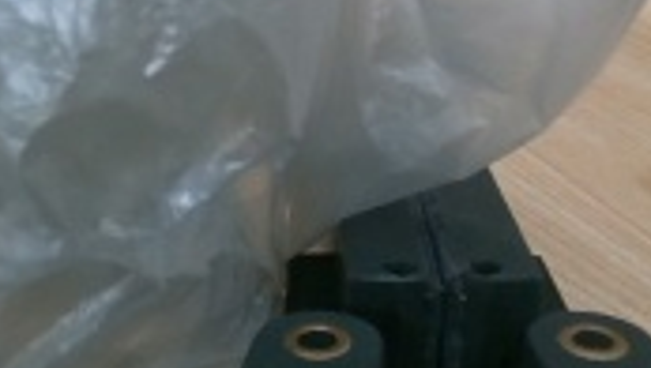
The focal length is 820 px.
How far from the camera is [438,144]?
0.338ft

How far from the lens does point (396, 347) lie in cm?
8.1

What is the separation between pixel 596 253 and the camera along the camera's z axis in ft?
0.646

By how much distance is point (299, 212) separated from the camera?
0.099m

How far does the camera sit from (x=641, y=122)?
0.214 metres

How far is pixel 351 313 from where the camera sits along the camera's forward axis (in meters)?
0.082

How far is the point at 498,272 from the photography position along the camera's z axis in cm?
8.3

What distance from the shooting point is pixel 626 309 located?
0.189m

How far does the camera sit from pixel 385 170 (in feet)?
0.332
